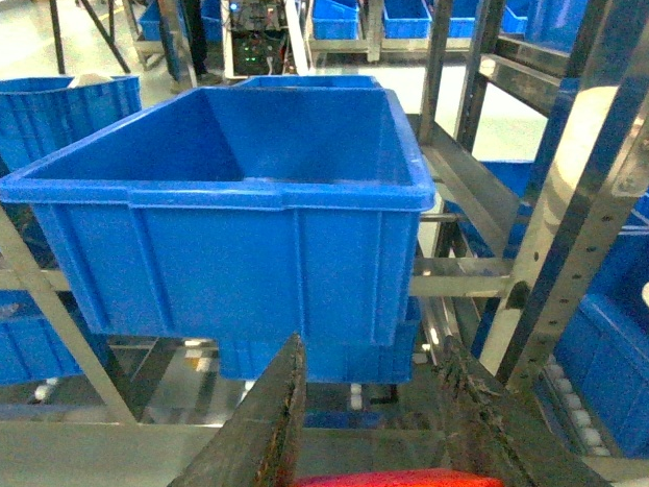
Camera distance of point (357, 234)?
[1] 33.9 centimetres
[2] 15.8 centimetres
[1]
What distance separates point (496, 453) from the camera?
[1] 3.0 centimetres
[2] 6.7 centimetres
[2]
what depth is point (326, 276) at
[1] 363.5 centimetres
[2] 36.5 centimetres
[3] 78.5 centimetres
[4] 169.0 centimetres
[2]
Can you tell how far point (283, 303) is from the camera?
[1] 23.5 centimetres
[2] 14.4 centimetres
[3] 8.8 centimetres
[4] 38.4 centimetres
[4]
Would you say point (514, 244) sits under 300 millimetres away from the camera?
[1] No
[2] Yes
[1]
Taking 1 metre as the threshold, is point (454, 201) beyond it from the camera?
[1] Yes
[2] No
[2]
